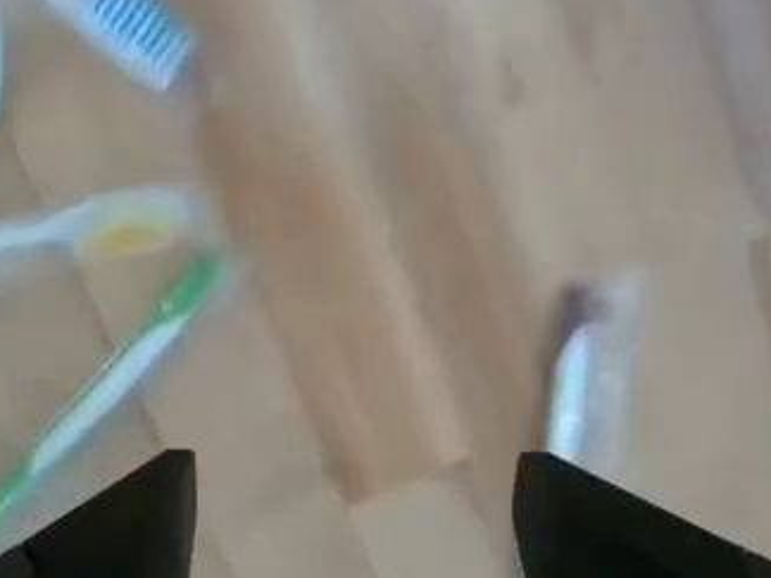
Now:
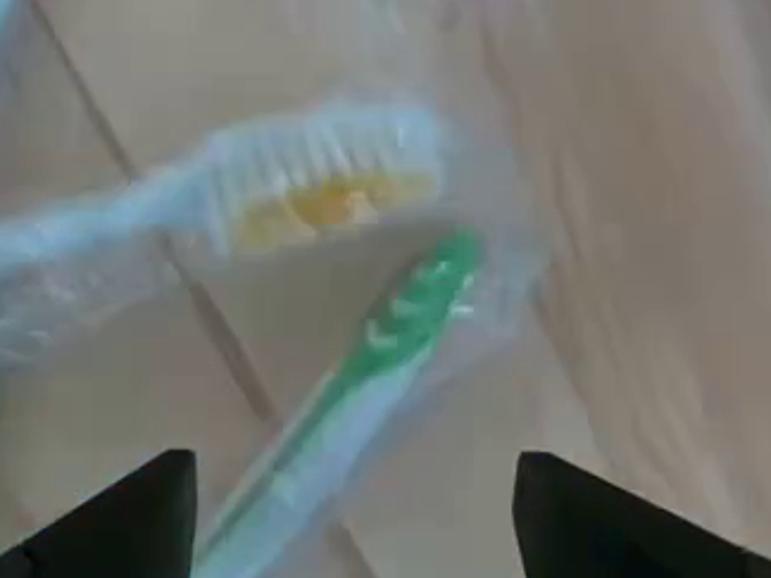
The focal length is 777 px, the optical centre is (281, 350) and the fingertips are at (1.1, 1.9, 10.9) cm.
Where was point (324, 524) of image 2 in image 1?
[131, 400]
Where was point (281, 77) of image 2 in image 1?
[122, 170]
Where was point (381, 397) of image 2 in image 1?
[166, 334]
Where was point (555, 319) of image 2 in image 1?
[258, 299]
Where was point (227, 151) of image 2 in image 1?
[94, 206]
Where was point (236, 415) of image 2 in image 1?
[89, 342]
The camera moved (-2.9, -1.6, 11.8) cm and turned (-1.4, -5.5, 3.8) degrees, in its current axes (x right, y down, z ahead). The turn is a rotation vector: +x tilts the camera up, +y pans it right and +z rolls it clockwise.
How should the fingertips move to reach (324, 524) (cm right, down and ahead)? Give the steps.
Match in image 1: (131, 400)
Lens distortion: small
Without the rotation = (131, 400) rotated by (1.4, 5.5, -3.8) degrees = (210, 388)
Shift in y = 388 - 524 = -136 px
Pixels from centre = 388 - 350 = 38 px
Depth = (focal length * move down - pixels from centre * move ahead) / shift = (777 * (-1.6) - 38 * 11.8) / (-136) = (-1243.2 - 448.4) / (-136) = -1691.6 / (-136) = 12.4 cm
Right of the camera = (x - centre x) * depth / focal length = (324 - 281) * 12.4 / 777 = 0.7 cm
Down from the camera = (y - centre y) * depth / focal length = (524 - 350) * 12.4 / 777 = 2.8 cm
Offset = (right, down, depth) - fingertips = (0.7, 2.8, 12.4) - (1.1, 1.9, 10.9) = (-0.4, 0.9, 1.5) cm
Is that point where the fingertips would close? maybe
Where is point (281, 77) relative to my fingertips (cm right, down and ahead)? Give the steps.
Match in image 1: (122, 170)
Lens distortion: small
Without the rotation = (122, 170) rotated by (1.4, 5.5, -3.8) degrees = (186, 161)
Shift in x = 186 - 281 = -95 px
Pixels from centre = 186 - 281 = -95 px
Depth = (focal length * move right - pixels from centre * move ahead) / shift = (777 * (-2.9) - (-95) * 11.8) / (-95) = (-2253.3 - (-1121)) / (-95) = -1132.3 / (-95) = 11.9 cm
Right of the camera = (x - centre x) * depth / focal length = (281 - 281) * 11.9 / 777 = 0.0 cm
Down from the camera = (y - centre y) * depth / focal length = (77 - 350) * 11.9 / 777 = -4.2 cm
Offset = (right, down, depth) - fingertips = (0.0, -4.2, 11.9) - (1.1, 1.9, 10.9) = (-1.1, -6.1, 1.0) cm
Is that point where the fingertips would close? no
